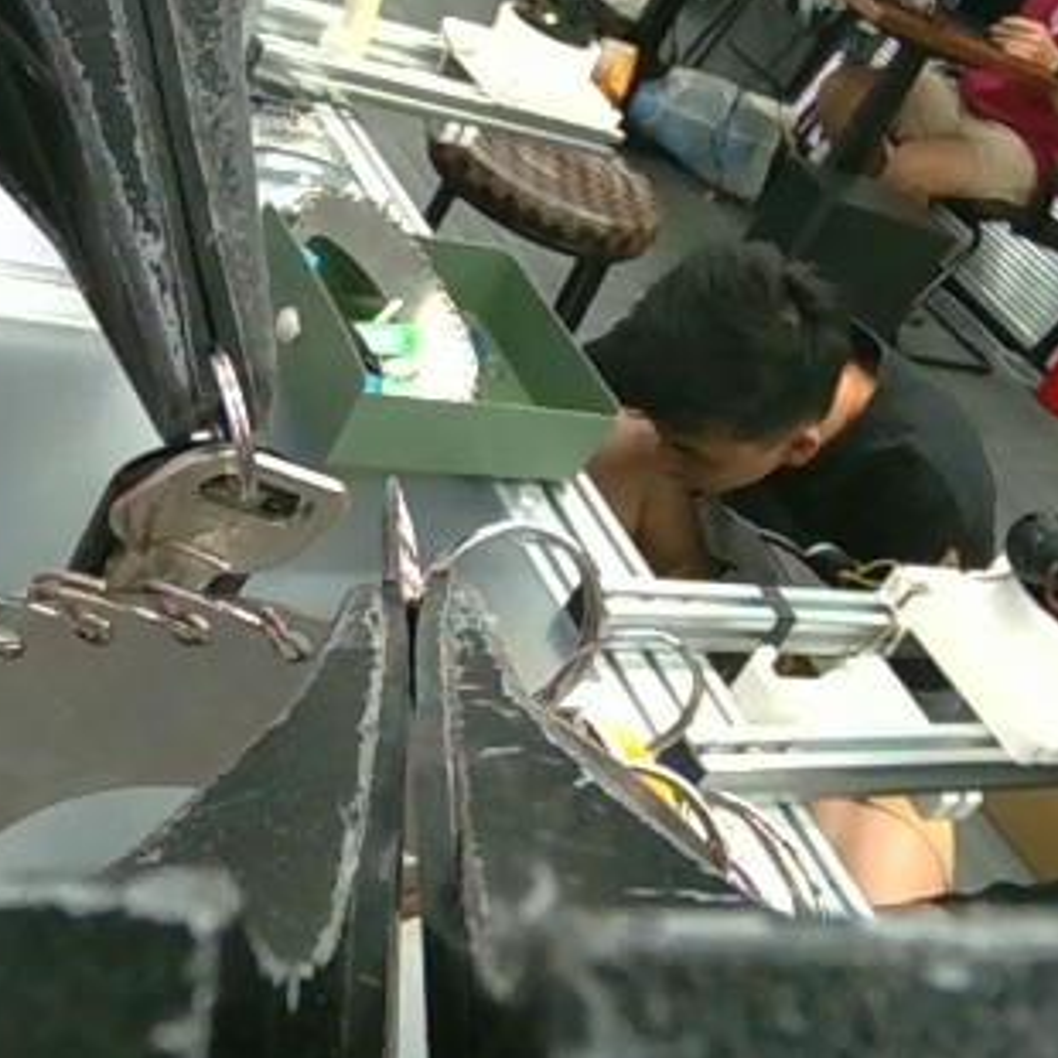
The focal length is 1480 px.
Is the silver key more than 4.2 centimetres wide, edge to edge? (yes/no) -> No.
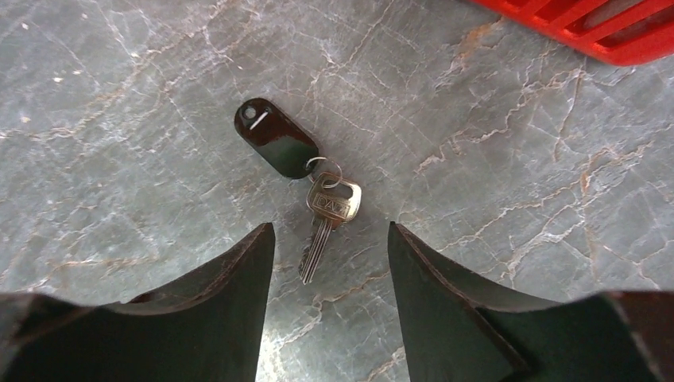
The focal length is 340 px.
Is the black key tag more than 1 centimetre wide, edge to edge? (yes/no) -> Yes.
